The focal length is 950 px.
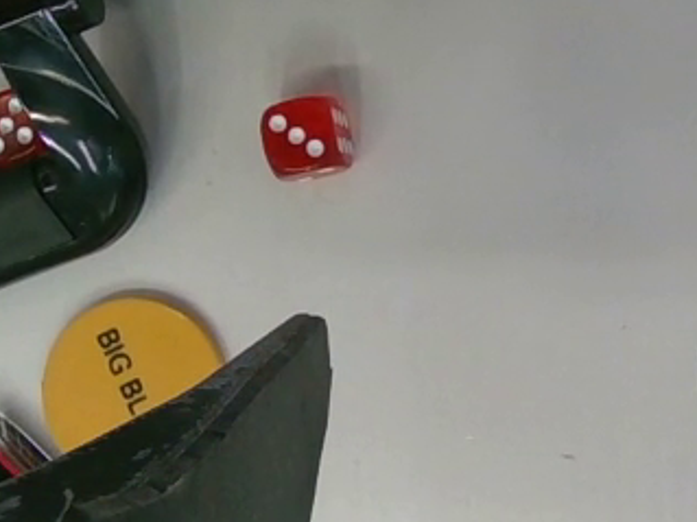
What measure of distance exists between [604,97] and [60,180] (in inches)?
5.13

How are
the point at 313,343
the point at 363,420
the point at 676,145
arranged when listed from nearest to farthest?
the point at 313,343 < the point at 676,145 < the point at 363,420

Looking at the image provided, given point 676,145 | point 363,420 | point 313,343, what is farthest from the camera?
point 363,420

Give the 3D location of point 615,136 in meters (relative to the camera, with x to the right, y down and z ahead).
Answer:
(0.065, -0.030, 0.222)

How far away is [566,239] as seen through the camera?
0.740 feet

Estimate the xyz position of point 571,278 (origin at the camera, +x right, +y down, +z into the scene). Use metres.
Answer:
(0.055, 0.004, 0.225)

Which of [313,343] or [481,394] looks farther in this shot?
[481,394]

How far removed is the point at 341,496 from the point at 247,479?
13.9 centimetres

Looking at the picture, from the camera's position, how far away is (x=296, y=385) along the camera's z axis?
0.418 ft

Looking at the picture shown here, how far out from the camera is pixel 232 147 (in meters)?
0.247

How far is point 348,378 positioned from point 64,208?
0.078 meters

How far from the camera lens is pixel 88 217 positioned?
23.9cm

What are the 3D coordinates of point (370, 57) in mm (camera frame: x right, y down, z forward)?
(6, -51, 238)

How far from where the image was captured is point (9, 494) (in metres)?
0.087

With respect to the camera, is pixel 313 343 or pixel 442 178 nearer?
pixel 313 343

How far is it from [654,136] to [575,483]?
87 mm

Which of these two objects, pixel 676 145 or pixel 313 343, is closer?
pixel 313 343

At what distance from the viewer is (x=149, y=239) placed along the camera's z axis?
0.253 metres

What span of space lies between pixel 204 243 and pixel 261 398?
14.2 cm

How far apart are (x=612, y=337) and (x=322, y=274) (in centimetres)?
7.4

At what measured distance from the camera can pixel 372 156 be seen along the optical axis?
0.238m

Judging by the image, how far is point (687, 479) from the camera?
219mm

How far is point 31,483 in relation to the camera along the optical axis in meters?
0.090
